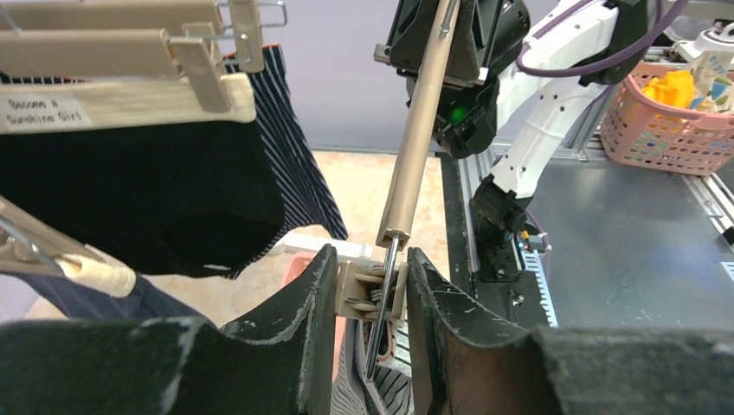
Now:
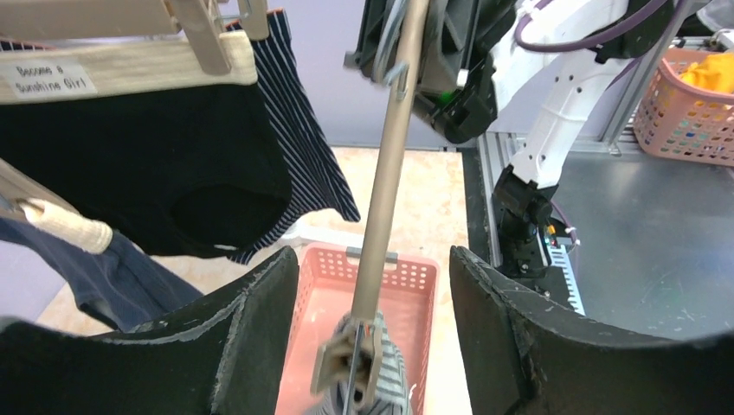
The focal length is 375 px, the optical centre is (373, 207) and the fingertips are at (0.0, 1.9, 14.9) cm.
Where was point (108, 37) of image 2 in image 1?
[107, 75]
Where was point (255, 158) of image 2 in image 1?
[251, 188]
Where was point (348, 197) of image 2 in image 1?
[337, 218]
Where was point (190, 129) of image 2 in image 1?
[186, 160]
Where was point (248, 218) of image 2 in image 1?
[241, 241]
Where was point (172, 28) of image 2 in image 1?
[173, 69]
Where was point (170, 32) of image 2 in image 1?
[171, 73]
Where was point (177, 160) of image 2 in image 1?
[171, 188]
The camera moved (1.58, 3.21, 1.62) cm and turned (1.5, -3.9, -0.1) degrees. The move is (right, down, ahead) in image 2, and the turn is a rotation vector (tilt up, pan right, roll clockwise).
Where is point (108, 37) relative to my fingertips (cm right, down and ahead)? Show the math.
Match in image 1: (107, 75)
Lens distortion: small
Corrected for the turn = (107, 75) rotated by (-1.5, 3.9, 0.1) degrees = (146, 91)
Shift in y = 91 - 37 = 54 px
Pixels from centre = 91 - 207 = -116 px
Depth = (focal length * move down - pixels from centre * move ahead) / shift = (375 * 3.21 - (-116) * 1.62) / 54 = (1203.75 - (-187.92)) / 54 = 1391.67 / 54 = 25.8 cm
Right of the camera ≈ -18.5 cm
Down from the camera ≈ -11.8 cm
Offset = (right, down, depth) - fingertips = (-18.5, -11.8, 25.8) - (0.0, 1.9, 14.9) = (-18.5, -13.7, 10.9) cm
Between the fingers? no
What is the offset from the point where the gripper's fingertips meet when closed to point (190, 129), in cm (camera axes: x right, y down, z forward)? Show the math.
Match in image 1: (186, 160)
Lens distortion: small
Corrected for the turn = (186, 160) rotated by (-1.5, 3.9, 0.1) degrees = (217, 171)
Shift in y = 171 - 129 = 42 px
Pixels from centre = 171 - 207 = -36 px
Depth = (focal length * move down - pixels from centre * move ahead) / shift = (375 * 3.21 - (-36) * 1.62) / 42 = (1203.75 - (-58.32)) / 42 = 1262.07 / 42 = 30.0 cm
Right of the camera = (x - centre x) * depth / focal length = (190 - 373) * 30.0 / 375 = -14.6 cm
Down from the camera = (y - centre y) * depth / focal length = (129 - 207) * 30.0 / 375 = -6.2 cm
Offset = (right, down, depth) - fingertips = (-14.6, -6.2, 30.0) - (0.0, 1.9, 14.9) = (-14.6, -8.1, 15.1) cm
Between the fingers? no
